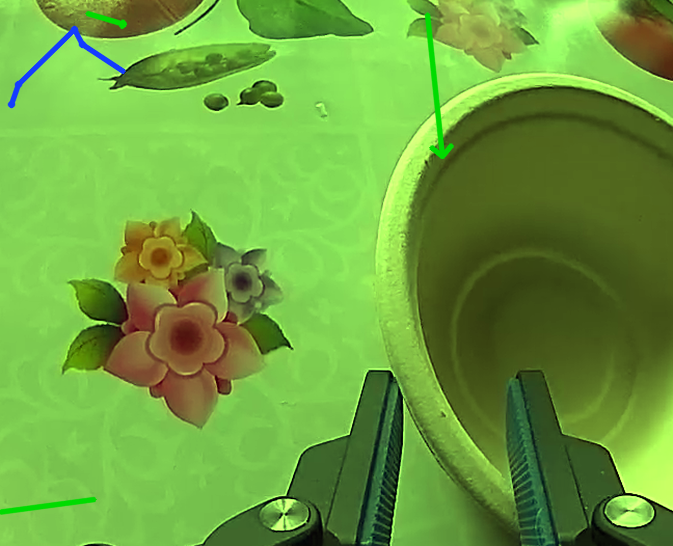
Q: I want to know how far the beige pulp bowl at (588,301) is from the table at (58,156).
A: About 16.7 cm
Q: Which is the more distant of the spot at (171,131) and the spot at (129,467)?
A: The spot at (171,131)
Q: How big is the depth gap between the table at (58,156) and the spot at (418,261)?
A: About 2.6 cm
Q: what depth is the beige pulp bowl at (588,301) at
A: About 18.6 cm
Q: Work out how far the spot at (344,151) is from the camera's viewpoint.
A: About 20.1 cm
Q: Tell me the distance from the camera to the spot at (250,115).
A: About 19.9 cm
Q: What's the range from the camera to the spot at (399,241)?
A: About 13.0 cm
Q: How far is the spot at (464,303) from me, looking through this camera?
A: About 17.4 cm
